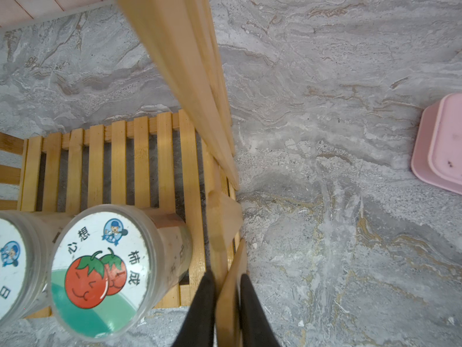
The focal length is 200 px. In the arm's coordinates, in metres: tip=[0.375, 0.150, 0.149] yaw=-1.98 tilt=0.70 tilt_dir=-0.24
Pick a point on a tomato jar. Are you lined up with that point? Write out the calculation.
Tomato jar: pixel (101, 269)
Spot straight below the gripper: (228, 284)
Error right in the image ≈ -0.093 m
Error up in the image ≈ -0.003 m
Image right, in the arm's axes = (cos(yaw), sin(yaw)) = (cos(-1.98), sin(-1.98)) = (-0.398, -0.917)
Image up, in the arm's axes = (-sin(yaw), cos(yaw)) = (0.917, -0.398)
Move = error right · image right + error up · image up = -0.093 · (-0.398, -0.917) + (-0.003) · (0.917, -0.398) = (0.034, 0.086) m
Goal = tip + move = (0.375, 0.150) + (0.034, 0.086) = (0.409, 0.236) m
Distance to move = √(0.034² + 0.086²) = 0.092 m
Lined up (within 0.02 m)? 0.092 ≥ 0.02, so no
